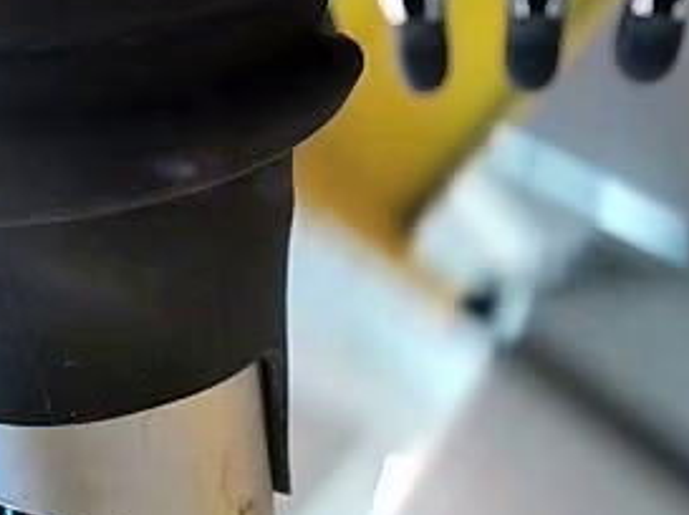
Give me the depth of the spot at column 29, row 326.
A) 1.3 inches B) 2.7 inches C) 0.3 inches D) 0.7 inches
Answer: B
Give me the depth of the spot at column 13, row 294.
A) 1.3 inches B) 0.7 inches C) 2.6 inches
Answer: C
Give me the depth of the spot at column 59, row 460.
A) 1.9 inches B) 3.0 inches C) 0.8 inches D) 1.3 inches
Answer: B
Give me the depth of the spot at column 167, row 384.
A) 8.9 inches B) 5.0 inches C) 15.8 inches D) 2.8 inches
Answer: D
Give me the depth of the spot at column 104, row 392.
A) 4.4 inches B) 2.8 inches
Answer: B
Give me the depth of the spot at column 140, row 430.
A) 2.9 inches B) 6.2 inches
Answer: A
